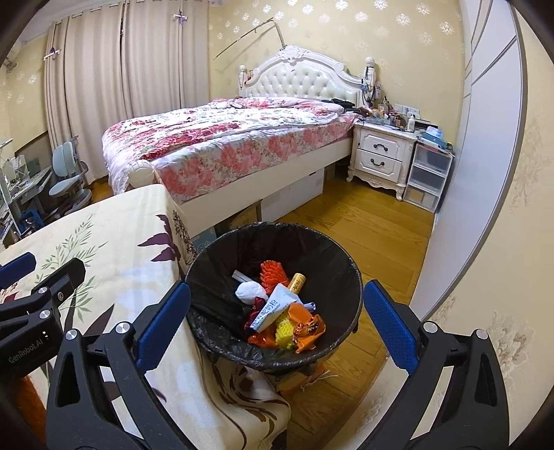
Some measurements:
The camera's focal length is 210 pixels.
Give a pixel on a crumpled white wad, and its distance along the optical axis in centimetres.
<250, 291>, 36.8 centimeters
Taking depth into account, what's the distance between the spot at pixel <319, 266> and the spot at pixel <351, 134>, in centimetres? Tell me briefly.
160.9 centimeters
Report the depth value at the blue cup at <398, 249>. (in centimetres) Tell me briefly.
No blue cup in view, so I can't say.
